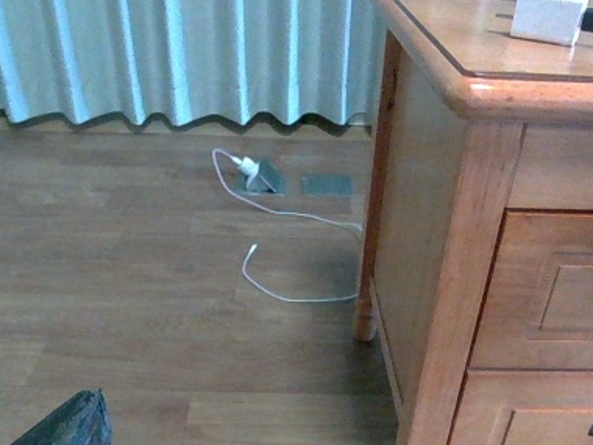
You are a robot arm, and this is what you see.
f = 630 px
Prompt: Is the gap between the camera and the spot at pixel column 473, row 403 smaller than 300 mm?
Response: no

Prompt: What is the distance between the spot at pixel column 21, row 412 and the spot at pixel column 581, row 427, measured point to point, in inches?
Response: 26.9 in

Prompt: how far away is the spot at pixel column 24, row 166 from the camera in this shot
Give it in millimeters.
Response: 1510 mm

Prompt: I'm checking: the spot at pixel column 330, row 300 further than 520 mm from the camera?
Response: yes

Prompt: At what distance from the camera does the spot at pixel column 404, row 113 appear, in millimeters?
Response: 657 mm

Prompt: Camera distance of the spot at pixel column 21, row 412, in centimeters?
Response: 80.7 cm

